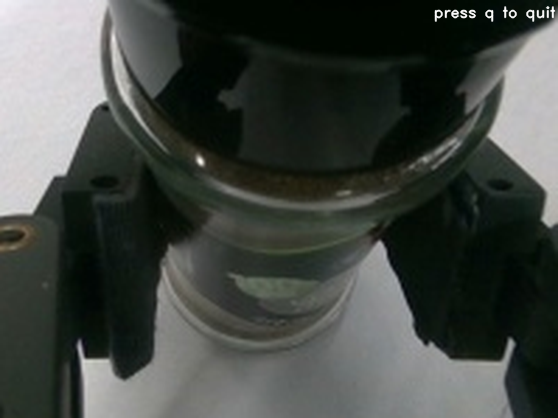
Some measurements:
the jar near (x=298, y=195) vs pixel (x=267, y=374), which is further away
pixel (x=267, y=374)
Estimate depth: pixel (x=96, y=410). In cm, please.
approx. 12 cm
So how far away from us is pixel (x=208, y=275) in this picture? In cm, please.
approx. 8 cm
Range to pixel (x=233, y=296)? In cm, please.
approx. 9 cm
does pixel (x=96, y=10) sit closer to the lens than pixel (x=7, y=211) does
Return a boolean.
false
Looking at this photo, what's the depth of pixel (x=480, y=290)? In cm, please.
approx. 7 cm
